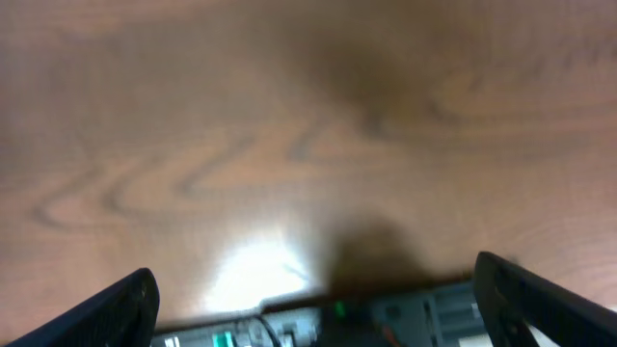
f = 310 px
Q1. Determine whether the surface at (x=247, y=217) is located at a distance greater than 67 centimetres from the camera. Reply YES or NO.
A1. NO

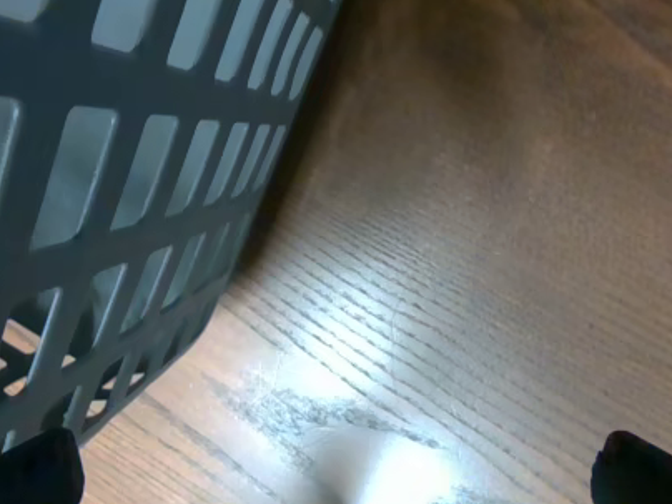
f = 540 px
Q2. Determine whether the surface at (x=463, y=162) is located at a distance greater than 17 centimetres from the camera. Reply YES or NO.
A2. YES

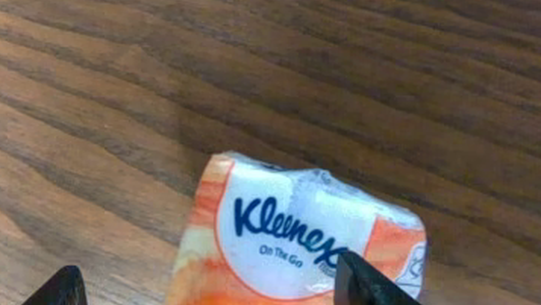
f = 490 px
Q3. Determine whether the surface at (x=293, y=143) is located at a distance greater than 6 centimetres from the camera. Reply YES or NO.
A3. YES

